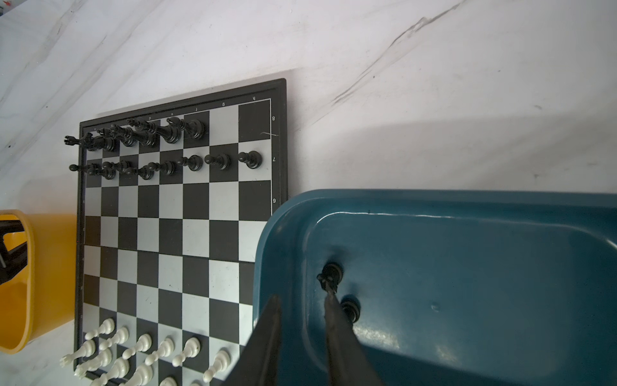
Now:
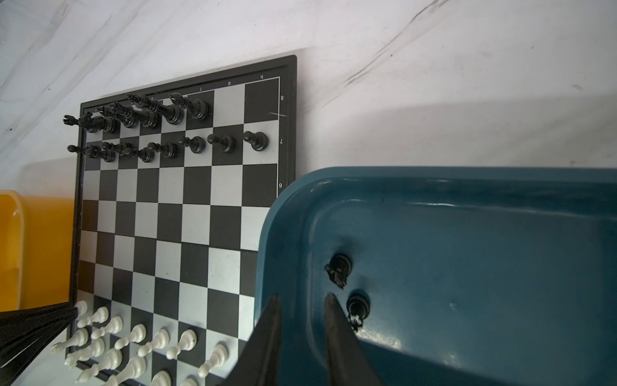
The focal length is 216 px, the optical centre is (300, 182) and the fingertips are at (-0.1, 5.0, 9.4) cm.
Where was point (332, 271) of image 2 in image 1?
[323, 280]
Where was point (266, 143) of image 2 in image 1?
[260, 161]
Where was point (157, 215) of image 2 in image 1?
[158, 230]
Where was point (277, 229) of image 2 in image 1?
[272, 242]
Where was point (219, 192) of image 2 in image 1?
[217, 207]
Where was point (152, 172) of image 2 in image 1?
[152, 188]
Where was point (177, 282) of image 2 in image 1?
[180, 293]
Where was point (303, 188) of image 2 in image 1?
[296, 207]
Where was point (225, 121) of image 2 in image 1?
[220, 140]
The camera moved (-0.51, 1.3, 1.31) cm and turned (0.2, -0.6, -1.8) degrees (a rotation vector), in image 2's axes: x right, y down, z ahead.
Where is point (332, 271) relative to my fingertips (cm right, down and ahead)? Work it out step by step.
In image 1: (323, 280)
Lens distortion: small, but non-square pixels can throw off triangulation
Depth ~ 15.4 cm
Right of the camera ~ 2.3 cm
Down from the camera ~ 5.9 cm
Offset = (right, down, depth) - fingertips = (2.3, 5.9, 15.4) - (-0.1, 5.0, 9.4) = (2.4, 0.9, 6.0) cm
Would closing now pinch that exact spot? no
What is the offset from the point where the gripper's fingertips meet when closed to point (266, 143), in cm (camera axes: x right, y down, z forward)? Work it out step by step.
In image 1: (260, 161)
Lens distortion: small, but non-square pixels can throw off triangulation
Depth ~ 18.7 cm
Right of the camera ~ -2.9 cm
Down from the camera ~ -3.2 cm
Offset = (right, down, depth) - fingertips = (-2.9, -3.2, 18.7) - (-0.1, 5.0, 9.4) = (-2.8, -8.2, 9.3) cm
Would closing now pinch that exact spot? no
